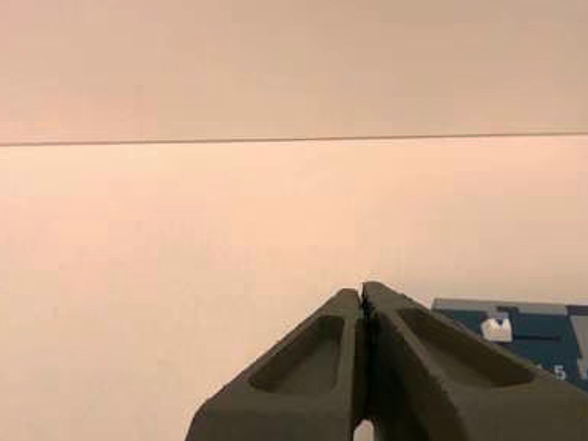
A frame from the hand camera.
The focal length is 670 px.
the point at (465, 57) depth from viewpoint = 0.695 m.
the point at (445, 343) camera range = 0.104 m.
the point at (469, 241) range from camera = 0.648 m.
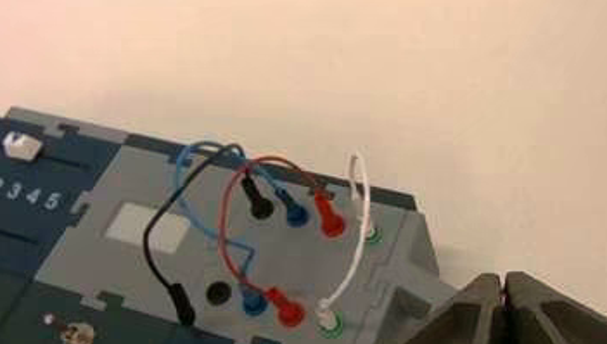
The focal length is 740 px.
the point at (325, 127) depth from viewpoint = 0.582 m.
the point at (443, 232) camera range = 0.500 m.
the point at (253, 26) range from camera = 0.670 m.
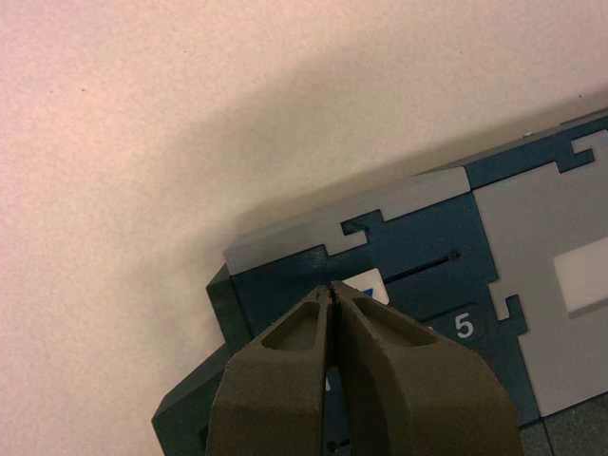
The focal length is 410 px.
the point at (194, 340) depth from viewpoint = 0.241 m.
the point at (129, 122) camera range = 0.232 m.
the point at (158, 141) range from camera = 0.234 m.
